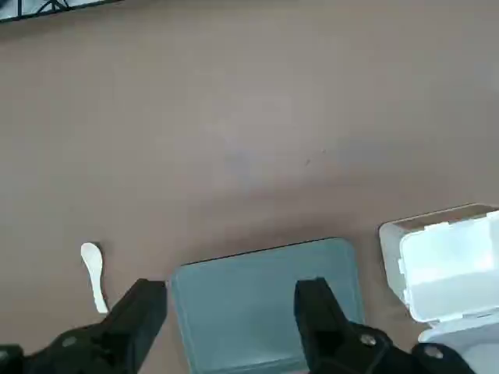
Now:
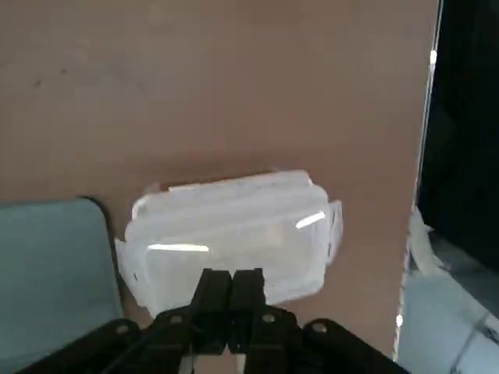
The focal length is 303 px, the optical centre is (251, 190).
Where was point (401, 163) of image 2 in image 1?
out of view
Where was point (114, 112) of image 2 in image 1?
[355, 175]
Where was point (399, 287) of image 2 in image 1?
out of view
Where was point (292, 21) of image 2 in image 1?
[487, 86]
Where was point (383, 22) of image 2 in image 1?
out of view
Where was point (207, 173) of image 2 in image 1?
[424, 213]
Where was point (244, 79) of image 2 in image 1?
[449, 137]
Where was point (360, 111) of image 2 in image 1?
out of view
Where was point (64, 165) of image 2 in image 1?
[323, 216]
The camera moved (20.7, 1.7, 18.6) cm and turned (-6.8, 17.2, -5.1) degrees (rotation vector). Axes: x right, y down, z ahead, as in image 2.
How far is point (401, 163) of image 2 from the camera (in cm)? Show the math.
Match in image 1: out of view, so can't triangulate
Depth by eye ≈ 53.6 cm
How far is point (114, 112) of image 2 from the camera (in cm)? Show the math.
Match in image 1: (355, 175)
Lens distortion: small
Without the rotation = (355, 175) rotated by (6.8, -17.2, 5.1) degrees = (263, 145)
Parallax in x = 263 − 114 = 149 px
Pixels from centre = 263 − 251 = 12 px
Depth = (focal length × move right − pixels from centre × move ahead) ÷ parallax = (303 × 20.7 − 12 × 18.6) ÷ 149 = (6272.1 − 223.2) ÷ 149 = 6048.9 ÷ 149 = 40.6 cm
